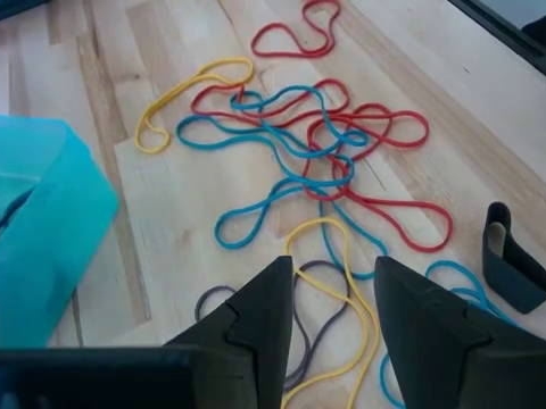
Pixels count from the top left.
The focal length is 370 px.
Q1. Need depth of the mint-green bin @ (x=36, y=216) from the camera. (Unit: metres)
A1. 0.198 m

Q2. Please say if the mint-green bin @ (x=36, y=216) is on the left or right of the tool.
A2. Left

